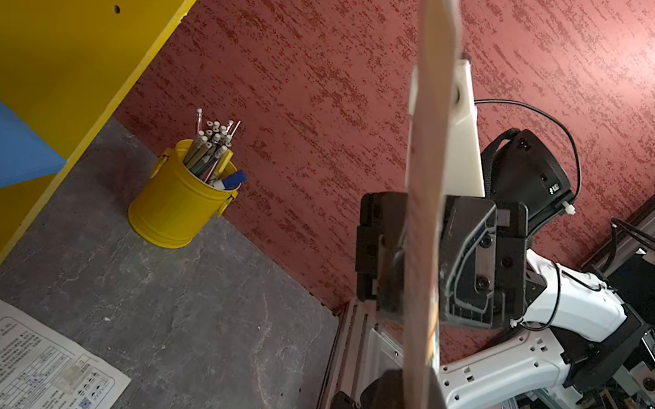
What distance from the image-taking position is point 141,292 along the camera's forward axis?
53.0cm

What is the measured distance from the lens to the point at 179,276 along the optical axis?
1.904 feet

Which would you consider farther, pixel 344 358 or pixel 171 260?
pixel 344 358

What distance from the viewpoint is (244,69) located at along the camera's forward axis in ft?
2.30

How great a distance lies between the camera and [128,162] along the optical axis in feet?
2.17

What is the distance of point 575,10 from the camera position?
551mm

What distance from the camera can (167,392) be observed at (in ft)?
1.54

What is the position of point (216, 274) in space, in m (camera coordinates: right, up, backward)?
(-0.155, -0.094, -0.627)

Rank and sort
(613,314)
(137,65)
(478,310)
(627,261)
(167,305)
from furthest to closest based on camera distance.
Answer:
(627,261) > (167,305) > (613,314) > (137,65) > (478,310)

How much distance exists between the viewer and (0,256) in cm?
43.8

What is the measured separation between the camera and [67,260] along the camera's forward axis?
19.65 inches

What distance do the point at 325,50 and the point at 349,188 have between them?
0.24 meters

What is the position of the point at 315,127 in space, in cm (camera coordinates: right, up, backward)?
(-1.7, 13.2, -71.0)

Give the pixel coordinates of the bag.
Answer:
[432, 161]

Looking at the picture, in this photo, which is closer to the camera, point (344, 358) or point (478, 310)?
point (478, 310)

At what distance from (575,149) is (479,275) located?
19.74 inches

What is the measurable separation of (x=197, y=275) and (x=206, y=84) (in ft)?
1.04

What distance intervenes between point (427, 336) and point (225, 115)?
0.71 m
